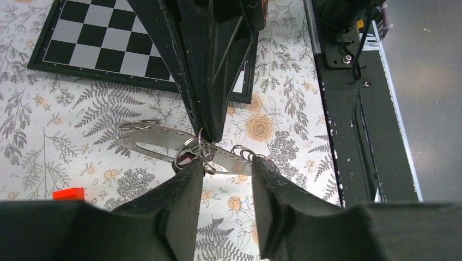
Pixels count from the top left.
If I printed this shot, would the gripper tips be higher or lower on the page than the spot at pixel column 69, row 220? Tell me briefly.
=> In the shot, the gripper tips appear higher than the spot at pixel column 69, row 220.
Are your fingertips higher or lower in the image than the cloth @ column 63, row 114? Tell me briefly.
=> The fingertips are lower in the image.
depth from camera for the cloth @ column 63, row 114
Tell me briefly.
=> 33.1 centimeters.
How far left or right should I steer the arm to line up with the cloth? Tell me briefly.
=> From here, 23.9 centimeters left.
